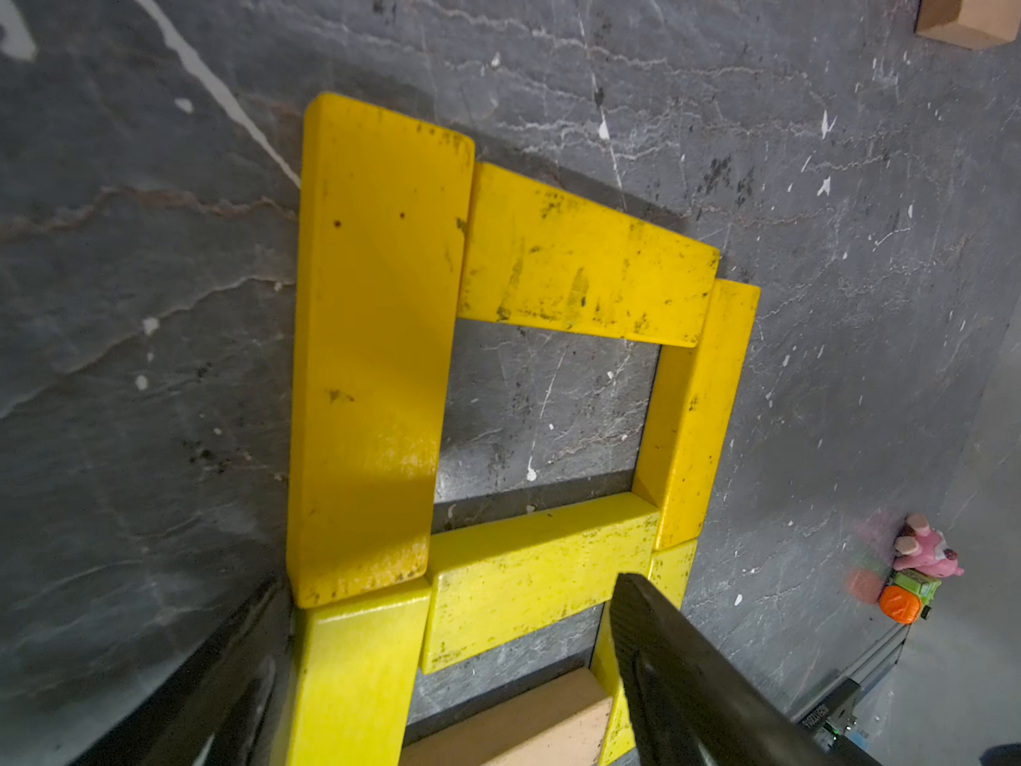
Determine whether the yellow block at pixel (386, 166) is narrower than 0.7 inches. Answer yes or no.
No.

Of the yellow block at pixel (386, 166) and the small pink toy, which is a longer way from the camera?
The small pink toy.

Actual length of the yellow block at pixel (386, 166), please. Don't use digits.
Four inches.

